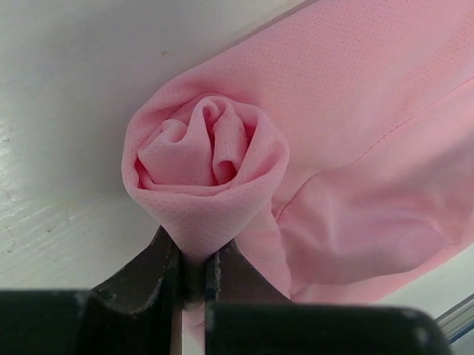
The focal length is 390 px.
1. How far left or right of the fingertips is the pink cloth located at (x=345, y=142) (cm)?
Right: 6.1 cm.
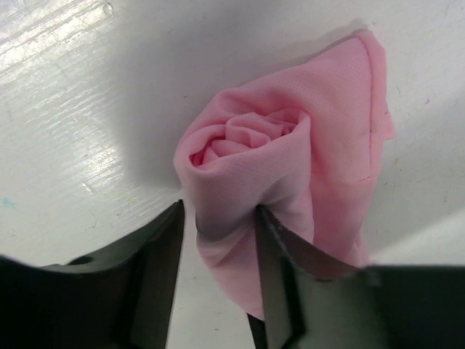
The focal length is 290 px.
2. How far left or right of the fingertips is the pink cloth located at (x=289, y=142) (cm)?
Right: 3.1 cm.
